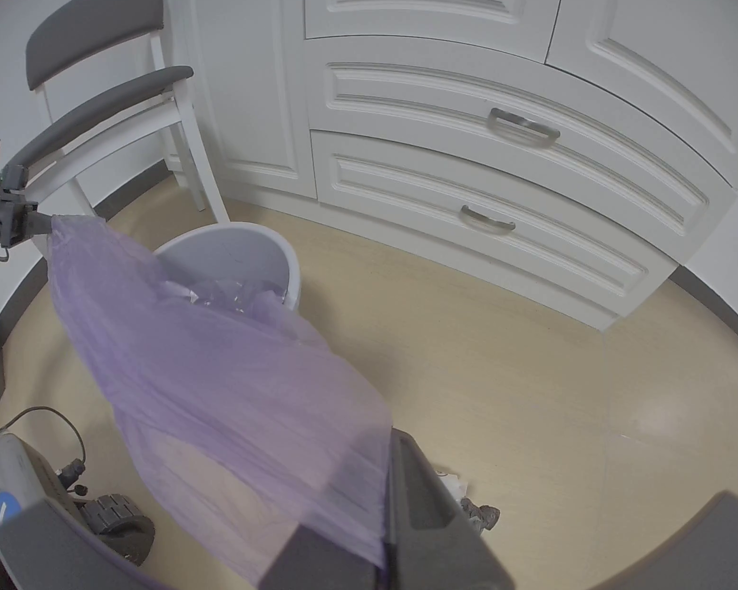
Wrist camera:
<question>Can you estimate how far the spot at pixel <388, 352> is from the spot at pixel <235, 173>, in m? A rough figure will do.</question>
<answer>0.69m</answer>
<question>Work out whether the spot at pixel <509, 289> or the spot at pixel <235, 173> is the more distant one.</question>
<answer>The spot at pixel <235, 173></answer>
<question>Find which of the spot at pixel <477, 499> and the spot at pixel <422, 155> lies farther from the camera.</question>
<answer>The spot at pixel <422, 155></answer>
<question>Estimate depth: the spot at pixel <576, 358>. (in m) A rough figure will do.</question>
<answer>0.43m</answer>
